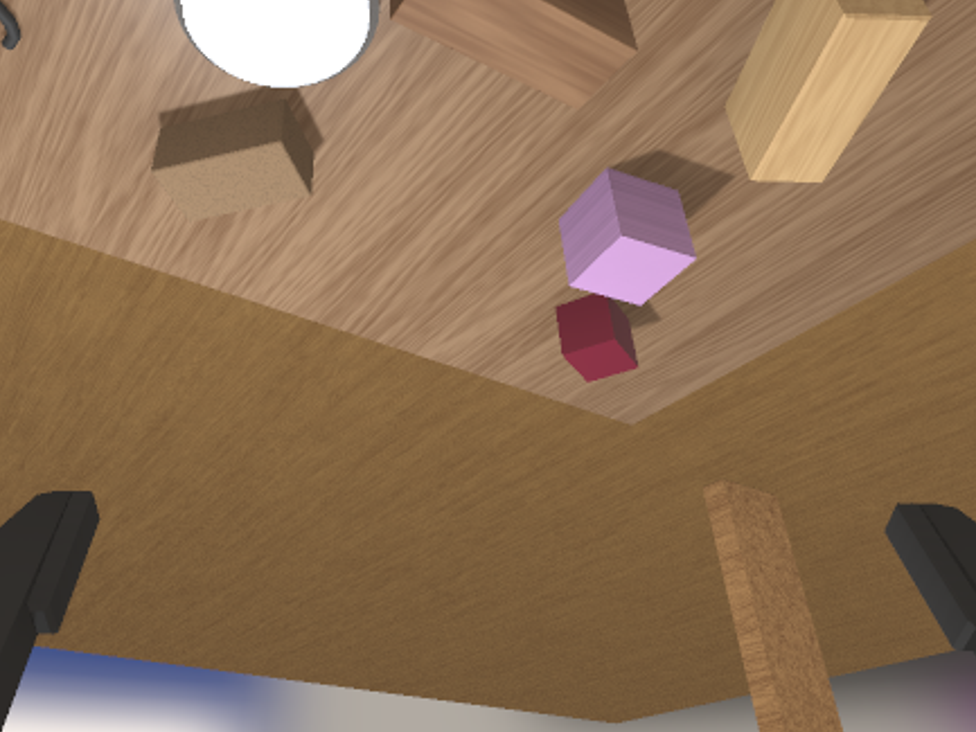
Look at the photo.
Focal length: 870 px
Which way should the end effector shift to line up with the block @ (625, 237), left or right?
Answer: right
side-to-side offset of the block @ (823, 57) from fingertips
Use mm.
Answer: 163 millimeters to the right
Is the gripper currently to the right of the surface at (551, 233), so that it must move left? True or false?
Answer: false
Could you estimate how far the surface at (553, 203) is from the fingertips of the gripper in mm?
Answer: 429 millimeters
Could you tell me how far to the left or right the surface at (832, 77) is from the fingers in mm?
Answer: 171 millimeters to the right
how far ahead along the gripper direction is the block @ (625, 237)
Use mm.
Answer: 329 millimeters
